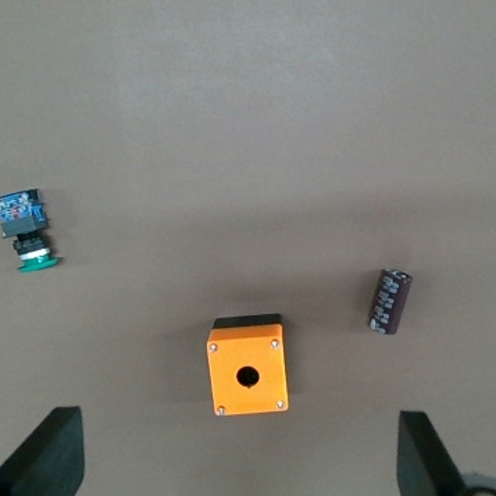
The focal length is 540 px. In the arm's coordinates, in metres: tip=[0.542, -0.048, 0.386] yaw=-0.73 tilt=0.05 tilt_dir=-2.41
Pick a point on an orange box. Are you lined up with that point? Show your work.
Orange box: pixel (245, 345)
Going straight down, the gripper lands at: (268, 223)
Gap right in the image ~ -0.024 m
Gap up in the image ~ -0.108 m
Image right, in the arm's axes = (cos(yaw), sin(yaw)) = (cos(-0.73), sin(-0.73)) = (0.745, -0.667)
Image up, in the arm's axes = (-sin(yaw), cos(yaw)) = (0.667, 0.745)
Move = gap right * image right + gap up * image up = -0.024 * (0.745, -0.667) + (-0.108) * (0.667, 0.745) = (-0.090, -0.064) m
Goal = tip + move = (0.542, -0.048) + (-0.090, -0.064) = (0.452, -0.112) m
Distance to move = sqrt((-0.090)**2 + (-0.064)**2) = 0.110 m
Lined up (within 0.02 m)? 0.110 >= 0.02, so no
